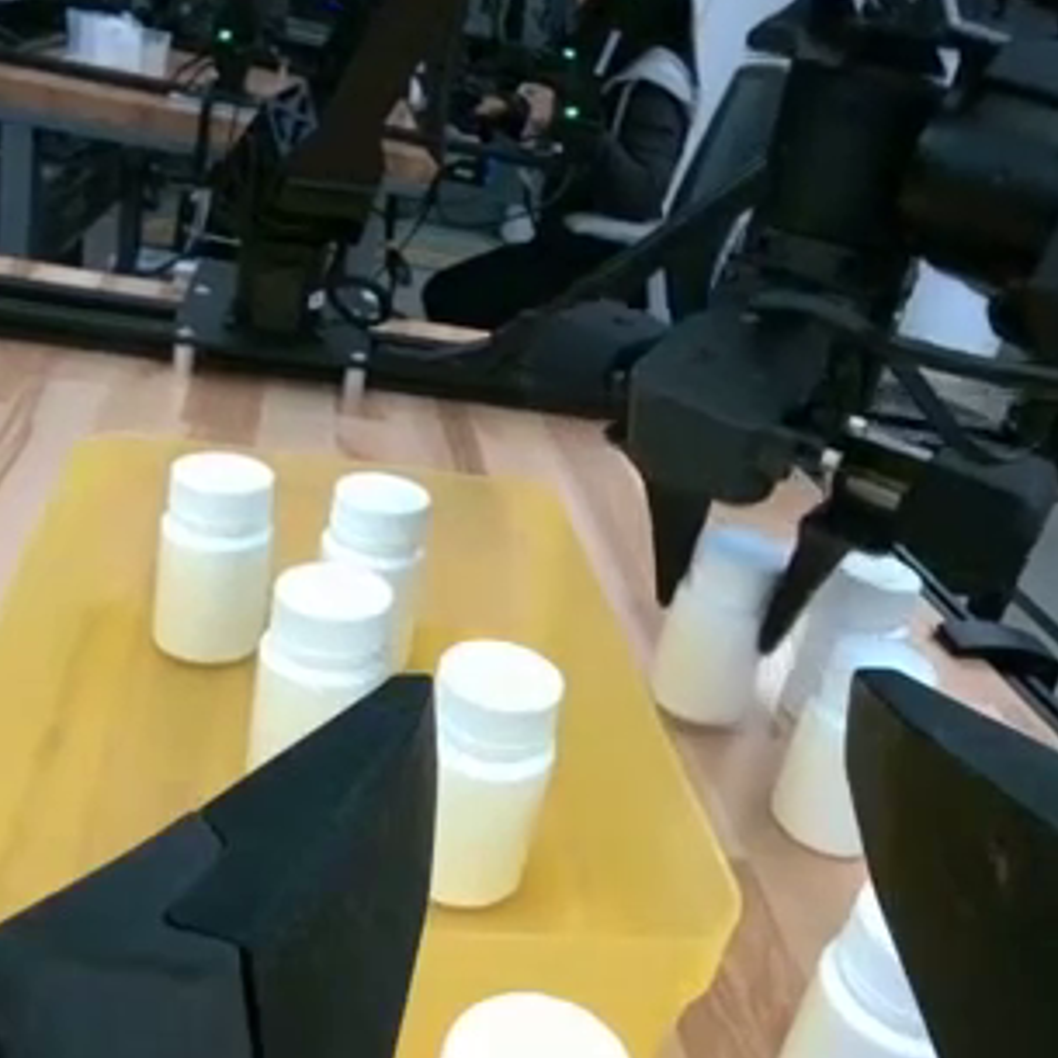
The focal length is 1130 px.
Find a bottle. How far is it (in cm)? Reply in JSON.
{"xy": [216, 529], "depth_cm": 39.2}
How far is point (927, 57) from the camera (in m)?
0.319
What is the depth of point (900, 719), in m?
0.092
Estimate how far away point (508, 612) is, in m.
0.472
